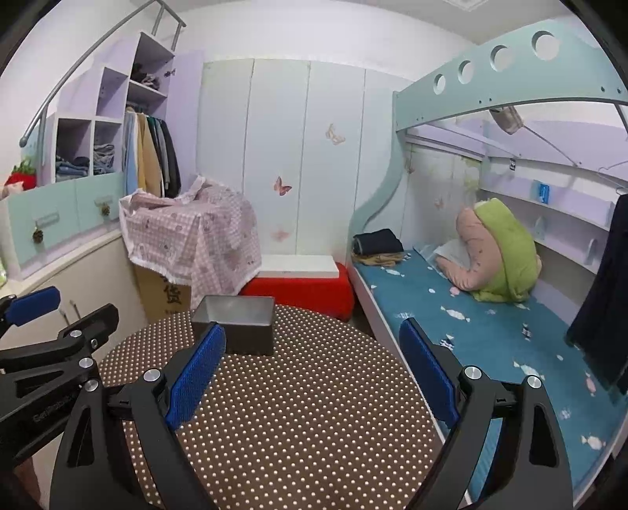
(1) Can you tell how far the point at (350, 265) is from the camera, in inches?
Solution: 67.7 inches
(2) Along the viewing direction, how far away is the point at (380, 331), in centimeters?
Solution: 108.5 centimeters
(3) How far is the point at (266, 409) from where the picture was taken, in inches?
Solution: 11.7 inches
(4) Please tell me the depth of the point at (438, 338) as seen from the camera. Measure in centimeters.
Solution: 87.3 centimeters
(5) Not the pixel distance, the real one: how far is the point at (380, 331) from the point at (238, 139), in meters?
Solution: 1.506 meters
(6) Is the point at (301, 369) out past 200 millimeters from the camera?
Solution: Yes
